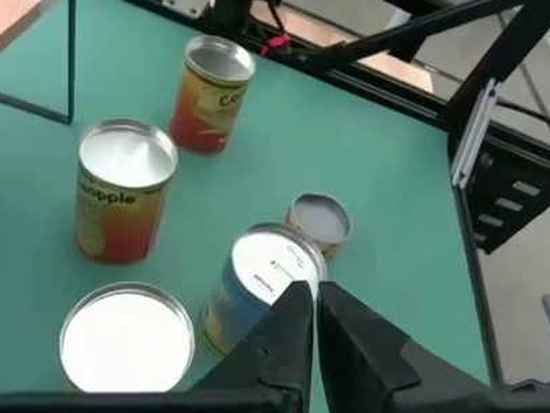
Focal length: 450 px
Picture this frame reflected across its vertical center line. On which side of the pineapple can at (124, 191), right or left, does the corn can at (210, 96) land?
Answer:
Left.
If crop_x is updated from the blue pea can at (257, 280)'s center x to the pineapple can at (124, 191)'s center x, does the crop move toward the left or right?
Answer:
Left.
Relative to the blue pea can at (257, 280), does the corn can at (210, 96) belong to the foreground or the background of the shot?
Answer:
The background.
Moving at the same steady speed straight from the camera, which could the gripper reach last, the blue pea can at (257, 280) or the corn can at (210, 96)?
Answer:
The corn can.
